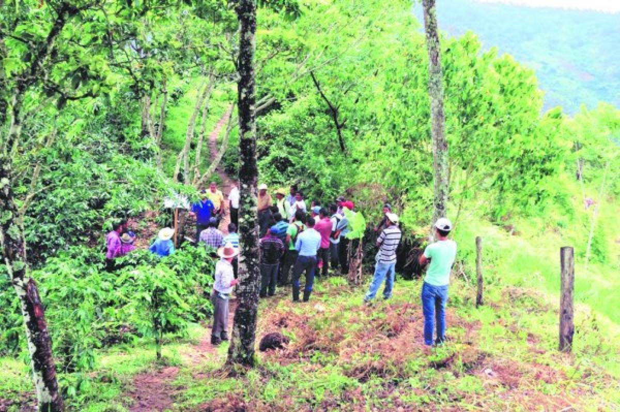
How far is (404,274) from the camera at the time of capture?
13.6 meters

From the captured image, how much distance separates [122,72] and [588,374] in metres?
7.94

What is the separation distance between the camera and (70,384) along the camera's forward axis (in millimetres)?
5527

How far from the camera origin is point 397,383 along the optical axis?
6547 millimetres

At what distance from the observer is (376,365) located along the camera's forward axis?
271 inches

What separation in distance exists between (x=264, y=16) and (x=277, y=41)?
31.7 inches

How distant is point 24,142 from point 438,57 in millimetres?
7315

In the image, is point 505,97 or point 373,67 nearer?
point 505,97

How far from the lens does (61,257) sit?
20.1 ft

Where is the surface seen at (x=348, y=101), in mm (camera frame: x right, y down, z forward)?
(1233, -3353, 15391)

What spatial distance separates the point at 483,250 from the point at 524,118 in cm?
531

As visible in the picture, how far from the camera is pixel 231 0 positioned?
6707 mm

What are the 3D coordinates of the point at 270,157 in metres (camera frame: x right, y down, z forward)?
(-1.42, -1.75, 17.23)

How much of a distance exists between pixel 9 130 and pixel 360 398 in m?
5.19

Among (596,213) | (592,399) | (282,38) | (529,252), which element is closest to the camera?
(592,399)

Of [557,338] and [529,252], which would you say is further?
[529,252]

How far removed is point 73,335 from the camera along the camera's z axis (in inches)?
225

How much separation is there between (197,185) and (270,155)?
3421 millimetres

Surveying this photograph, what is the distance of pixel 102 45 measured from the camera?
196 inches

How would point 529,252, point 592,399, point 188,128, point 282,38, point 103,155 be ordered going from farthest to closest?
point 529,252 → point 188,128 → point 282,38 → point 103,155 → point 592,399

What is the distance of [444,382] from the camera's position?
253 inches

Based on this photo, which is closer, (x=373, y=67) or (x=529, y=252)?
(x=373, y=67)

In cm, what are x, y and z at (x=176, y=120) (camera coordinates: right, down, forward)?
(-762, -491, 2739)
